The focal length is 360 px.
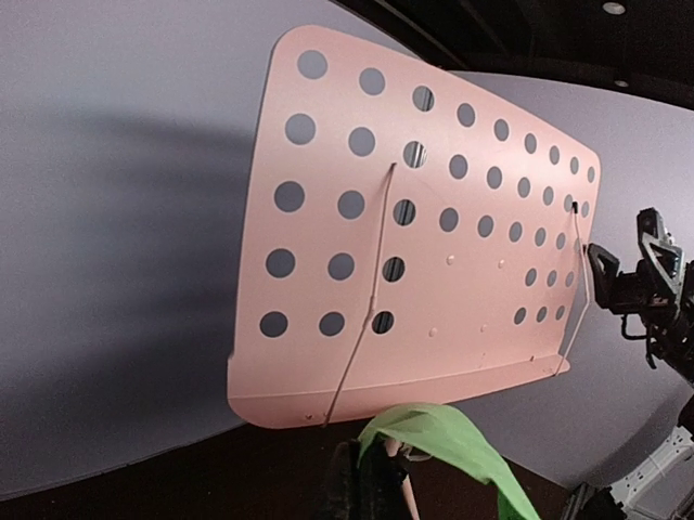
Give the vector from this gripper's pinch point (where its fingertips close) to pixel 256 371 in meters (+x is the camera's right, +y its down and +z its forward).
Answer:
(-0.072, 0.018, 0.150)

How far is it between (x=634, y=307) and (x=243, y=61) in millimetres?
678

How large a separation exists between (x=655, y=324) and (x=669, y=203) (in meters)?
0.39

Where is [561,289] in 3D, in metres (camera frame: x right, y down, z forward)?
(0.240, 0.022, 0.384)

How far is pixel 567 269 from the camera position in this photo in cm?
38.1

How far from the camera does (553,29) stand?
1.98 m

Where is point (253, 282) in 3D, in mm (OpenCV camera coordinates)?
(-66, 7, 225)

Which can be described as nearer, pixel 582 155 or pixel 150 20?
pixel 582 155

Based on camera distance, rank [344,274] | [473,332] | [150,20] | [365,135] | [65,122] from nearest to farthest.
[365,135]
[344,274]
[473,332]
[65,122]
[150,20]

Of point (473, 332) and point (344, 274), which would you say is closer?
point (344, 274)

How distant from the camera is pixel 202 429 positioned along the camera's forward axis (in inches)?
27.08

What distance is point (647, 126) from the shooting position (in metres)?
0.56

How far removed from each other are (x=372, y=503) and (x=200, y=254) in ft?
1.96

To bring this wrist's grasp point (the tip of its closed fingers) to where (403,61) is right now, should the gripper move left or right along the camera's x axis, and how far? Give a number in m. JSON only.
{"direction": "right", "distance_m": 0.032}

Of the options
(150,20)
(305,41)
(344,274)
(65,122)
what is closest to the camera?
(305,41)

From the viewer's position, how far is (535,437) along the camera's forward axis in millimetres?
805

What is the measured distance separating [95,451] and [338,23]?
37.97 inches

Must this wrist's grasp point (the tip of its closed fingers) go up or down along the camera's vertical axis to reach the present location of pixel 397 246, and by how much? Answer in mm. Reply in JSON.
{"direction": "up", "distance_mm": 70}

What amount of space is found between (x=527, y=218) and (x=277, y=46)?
0.27 metres

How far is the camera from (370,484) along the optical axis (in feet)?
0.23

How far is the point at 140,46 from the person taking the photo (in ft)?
1.28

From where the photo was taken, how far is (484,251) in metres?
0.31

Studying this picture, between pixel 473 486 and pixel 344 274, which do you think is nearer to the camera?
pixel 344 274

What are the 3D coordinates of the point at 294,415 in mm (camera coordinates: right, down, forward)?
(-45, 103, 243)

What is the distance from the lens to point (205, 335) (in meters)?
0.64

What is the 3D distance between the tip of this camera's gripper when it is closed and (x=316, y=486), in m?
0.68

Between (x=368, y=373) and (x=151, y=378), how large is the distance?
1.608ft
